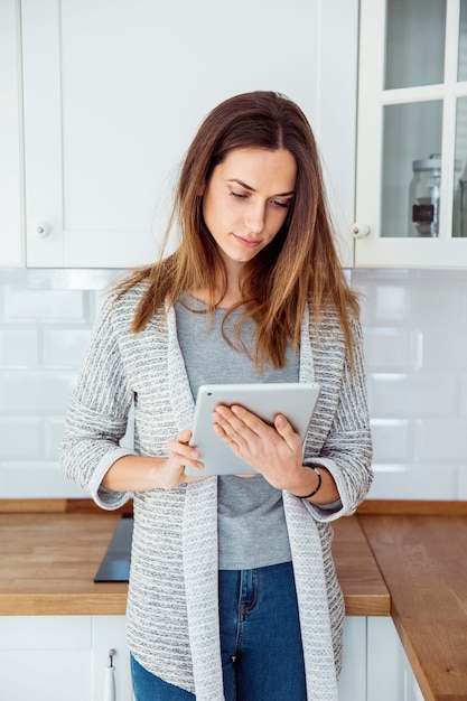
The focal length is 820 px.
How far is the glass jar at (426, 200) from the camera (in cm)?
160.0
